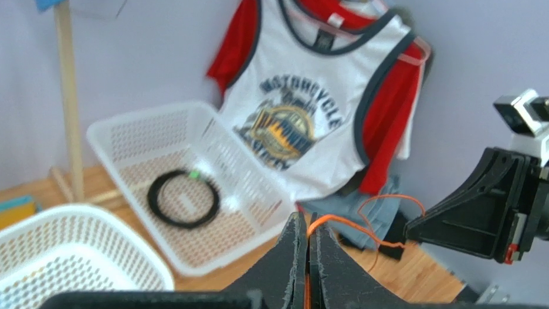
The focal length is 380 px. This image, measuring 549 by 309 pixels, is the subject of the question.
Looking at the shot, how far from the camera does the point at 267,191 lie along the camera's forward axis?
2.558ft

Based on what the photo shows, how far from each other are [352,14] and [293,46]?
137 mm

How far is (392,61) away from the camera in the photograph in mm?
715

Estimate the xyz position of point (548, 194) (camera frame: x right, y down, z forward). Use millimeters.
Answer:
(236, 34, 303)

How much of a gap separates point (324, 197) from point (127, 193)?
422 millimetres

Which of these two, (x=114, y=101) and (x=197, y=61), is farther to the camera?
(x=197, y=61)

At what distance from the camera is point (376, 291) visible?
0.074 metres

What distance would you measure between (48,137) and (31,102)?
7.9cm

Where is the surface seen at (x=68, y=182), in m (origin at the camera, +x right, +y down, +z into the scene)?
(-0.410, 0.057, 0.800)

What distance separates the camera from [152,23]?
0.750 meters

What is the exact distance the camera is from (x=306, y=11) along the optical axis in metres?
0.769

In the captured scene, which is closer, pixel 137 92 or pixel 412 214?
pixel 137 92

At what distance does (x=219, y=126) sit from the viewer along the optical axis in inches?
32.82

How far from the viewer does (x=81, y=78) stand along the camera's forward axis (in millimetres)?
724

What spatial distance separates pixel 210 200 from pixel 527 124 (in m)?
0.618

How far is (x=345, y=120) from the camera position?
31.19 inches

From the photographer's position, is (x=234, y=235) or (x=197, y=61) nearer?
(x=234, y=235)

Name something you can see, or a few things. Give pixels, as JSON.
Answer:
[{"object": "orange cable", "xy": [353, 225]}]
